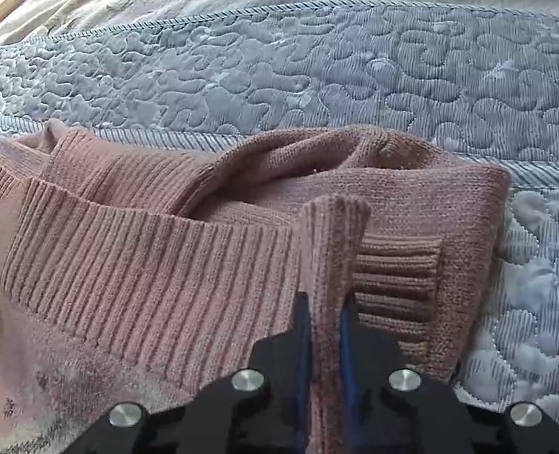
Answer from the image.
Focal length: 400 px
Question: Identify whichever of the spot at pixel column 125, row 304 and the spot at pixel column 305, row 123 lies farther from the camera.
Answer: I think the spot at pixel column 305, row 123.

Question: Depth check: which is nearer the camera, the spot at pixel column 465, row 51 or the spot at pixel column 235, row 259?
Answer: That's the spot at pixel column 235, row 259.

Question: Between the spot at pixel column 79, row 386 and the spot at pixel column 235, row 259, how far is it in metres?
Answer: approx 0.103 m

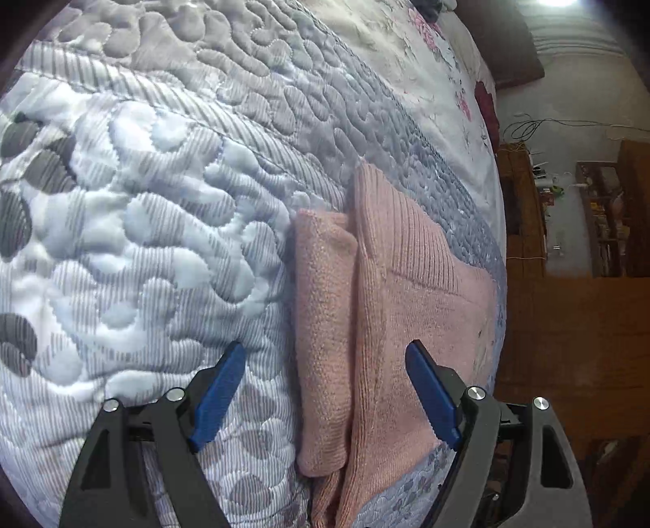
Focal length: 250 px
Question: Identify whichever of the spot at pixel column 159, row 285 and the spot at pixel column 188, row 454 lies farther from the camera.
Answer: I think the spot at pixel column 159, row 285.

Question: Depth check: which is nearer the camera, the spot at pixel column 136, row 285 or the spot at pixel column 354, row 103?
Answer: That's the spot at pixel column 136, row 285.

Question: Between the spot at pixel column 536, row 269 and the spot at pixel column 136, row 285, how far is it in metres?
Answer: approx 1.986 m

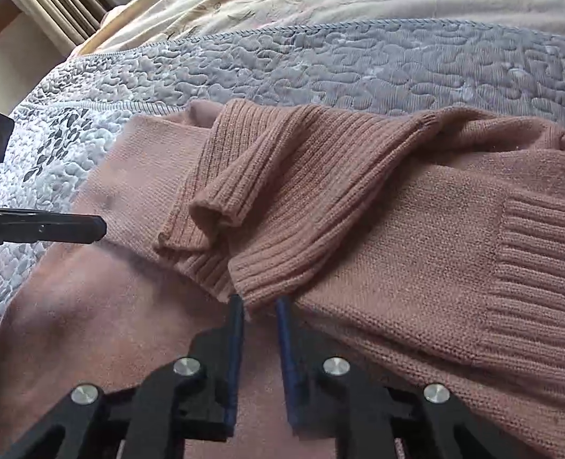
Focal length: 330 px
Question: Identify whichever of the spot at pixel column 52, row 269 and the spot at pixel column 488, row 314 lies farther from the camera.
Answer: I think the spot at pixel column 52, row 269.

Question: Depth check: which is nearer the camera, the spot at pixel column 293, row 111 or the spot at pixel column 348, row 220?
Answer: That's the spot at pixel column 348, row 220.

Question: Between the spot at pixel column 270, row 374 and the spot at pixel column 398, row 353, how far is it in metres?
Answer: approx 0.065 m

